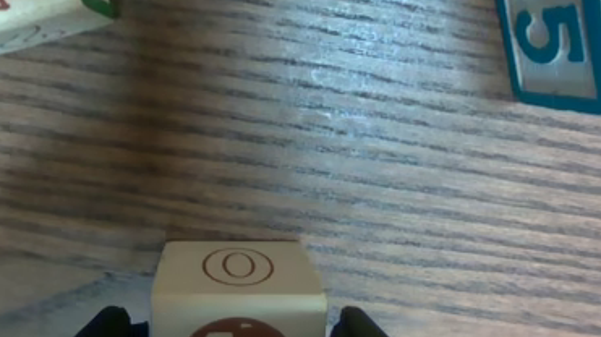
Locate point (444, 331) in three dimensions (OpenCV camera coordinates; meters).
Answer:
(0.033, 0.038, 0.129)

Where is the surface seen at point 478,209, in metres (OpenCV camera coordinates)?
(0.039, 0.009, 0.124)

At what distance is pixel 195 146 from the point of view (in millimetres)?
112

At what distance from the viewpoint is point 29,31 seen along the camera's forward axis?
0.083m

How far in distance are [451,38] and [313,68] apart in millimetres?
30

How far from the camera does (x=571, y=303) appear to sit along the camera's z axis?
13.2cm

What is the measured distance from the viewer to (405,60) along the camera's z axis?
0.378 ft

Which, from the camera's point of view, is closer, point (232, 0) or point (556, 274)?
point (232, 0)

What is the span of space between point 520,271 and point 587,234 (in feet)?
0.055

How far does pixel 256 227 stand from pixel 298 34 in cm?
4.3

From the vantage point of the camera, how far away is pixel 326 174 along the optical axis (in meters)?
0.118

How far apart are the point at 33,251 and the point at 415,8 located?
98 mm

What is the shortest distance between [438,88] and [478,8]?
0.018 metres

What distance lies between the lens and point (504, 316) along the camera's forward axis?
13.0 centimetres

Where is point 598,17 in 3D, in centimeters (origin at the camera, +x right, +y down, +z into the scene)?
(4.6, -2.4, 8.8)

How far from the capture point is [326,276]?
122mm

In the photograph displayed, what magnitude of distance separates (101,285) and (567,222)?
10.6cm

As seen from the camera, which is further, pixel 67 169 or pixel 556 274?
pixel 556 274

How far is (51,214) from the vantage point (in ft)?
0.361

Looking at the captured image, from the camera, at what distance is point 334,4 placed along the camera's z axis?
4.36 inches
